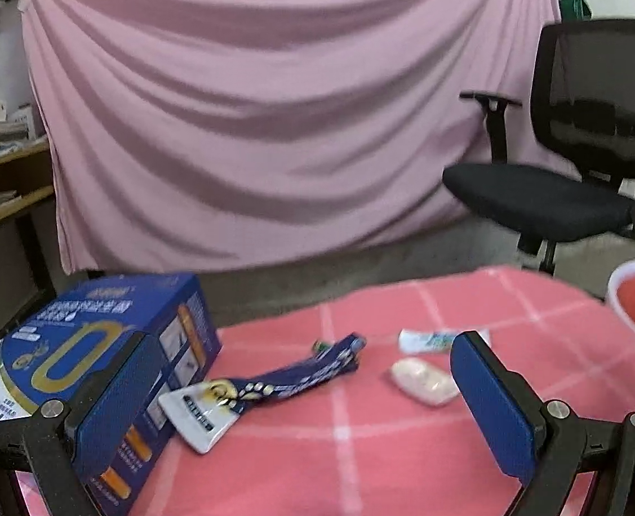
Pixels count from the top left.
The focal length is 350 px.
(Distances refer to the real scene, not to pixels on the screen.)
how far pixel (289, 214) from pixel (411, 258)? ~487 mm
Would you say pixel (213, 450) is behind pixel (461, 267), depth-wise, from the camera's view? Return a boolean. false
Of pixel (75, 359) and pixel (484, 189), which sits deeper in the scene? pixel (484, 189)
